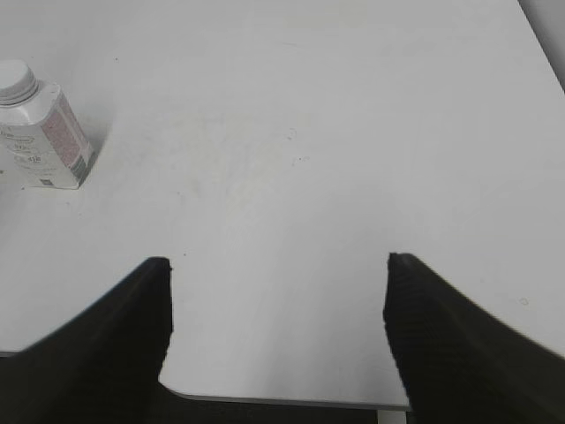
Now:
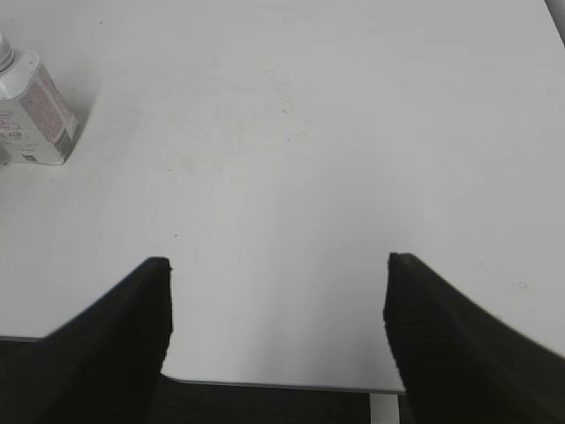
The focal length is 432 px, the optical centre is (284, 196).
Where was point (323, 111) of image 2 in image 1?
[326, 137]
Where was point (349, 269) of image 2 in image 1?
[352, 287]
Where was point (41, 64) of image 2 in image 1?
[61, 94]
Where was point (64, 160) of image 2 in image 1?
[79, 184]
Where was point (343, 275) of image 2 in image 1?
[347, 292]
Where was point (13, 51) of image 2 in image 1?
[37, 81]
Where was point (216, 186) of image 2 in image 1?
[223, 208]
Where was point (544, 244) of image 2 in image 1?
[543, 261]
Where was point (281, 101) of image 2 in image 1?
[285, 128]
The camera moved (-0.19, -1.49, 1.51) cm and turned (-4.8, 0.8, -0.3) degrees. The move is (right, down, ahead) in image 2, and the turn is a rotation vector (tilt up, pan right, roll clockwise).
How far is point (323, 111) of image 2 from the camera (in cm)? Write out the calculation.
In image 1: (326, 137)
Lens distortion: small
Corrected for the turn = (326, 137) rotated by (4.8, -0.8, 0.3) degrees = (321, 100)
Parallax in y = 100 - 111 = -11 px
Pixels from centre = 100 - 196 = -96 px
Depth = (focal length · move down - pixels from centre · move ahead) / parallax = (432 · (-1.49) - (-96) · 1.51) / (-11) = (-643.68 - (-144.96)) / (-11) = -498.72 / (-11) = 45.3 cm
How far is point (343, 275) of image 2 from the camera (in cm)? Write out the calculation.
In image 1: (347, 292)
Lens distortion: small
Corrected for the turn = (347, 292) rotated by (4.8, -0.8, 0.3) degrees = (340, 255)
Parallax in y = 255 - 275 = -20 px
Pixels from centre = 255 - 196 = 59 px
Depth = (focal length · move down - pixels from centre · move ahead) / parallax = (432 · (-1.49) - 59 · 1.51) / (-20) = (-643.68 - 89.09) / (-20) = -732.77 / (-20) = 36.6 cm
